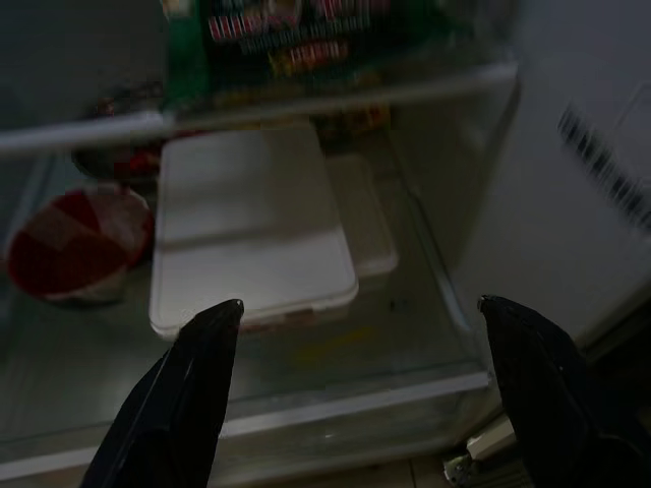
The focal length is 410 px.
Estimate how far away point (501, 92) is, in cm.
22.8
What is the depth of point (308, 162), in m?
0.337
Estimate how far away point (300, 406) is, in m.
0.299
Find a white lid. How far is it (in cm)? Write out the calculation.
Position in the image: (249, 231)
Edge pixels: (157, 241), (337, 209)
Span in pixels = √((337 − 157)² + (241 − 209)²) = 183 px
True span ≈ 13.4 cm
Depth = focal length × true span / span in pixels = 410 × 13.4 / 183 = 30.0 cm
